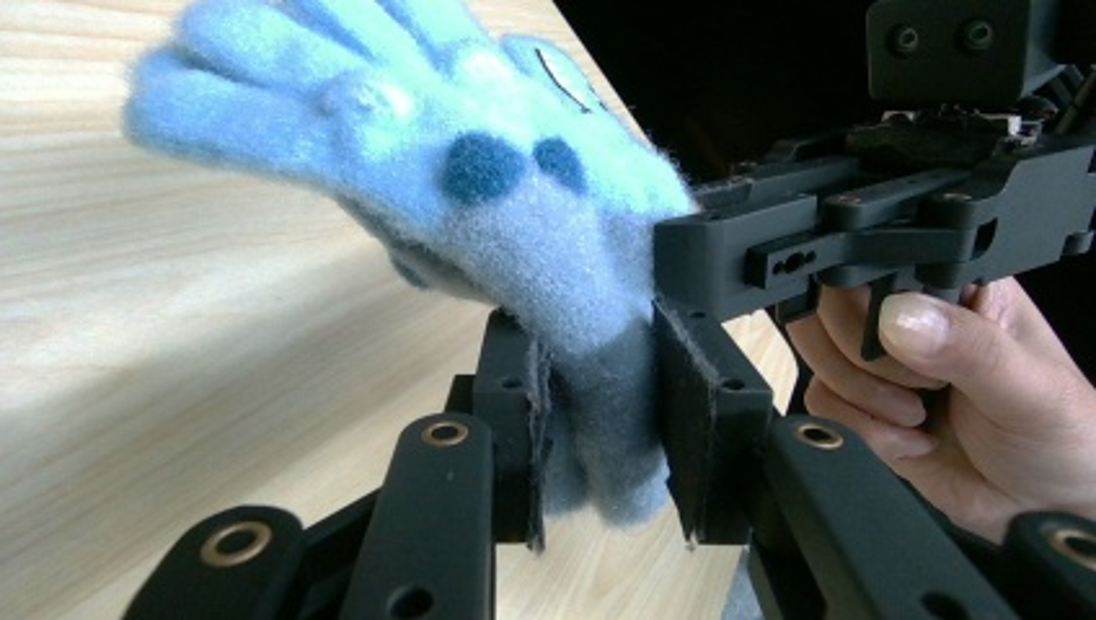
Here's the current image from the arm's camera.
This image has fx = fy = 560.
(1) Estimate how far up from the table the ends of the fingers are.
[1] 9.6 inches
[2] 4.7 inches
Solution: 2
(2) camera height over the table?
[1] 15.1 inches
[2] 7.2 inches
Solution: 2
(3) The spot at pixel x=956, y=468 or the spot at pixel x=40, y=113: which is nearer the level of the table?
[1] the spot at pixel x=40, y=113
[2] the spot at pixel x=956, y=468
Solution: 1
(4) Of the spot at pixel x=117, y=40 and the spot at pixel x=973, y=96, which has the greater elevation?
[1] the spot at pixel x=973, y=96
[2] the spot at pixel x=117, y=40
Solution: 1
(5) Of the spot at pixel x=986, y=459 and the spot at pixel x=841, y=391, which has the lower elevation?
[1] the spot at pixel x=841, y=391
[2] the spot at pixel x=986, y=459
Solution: 1
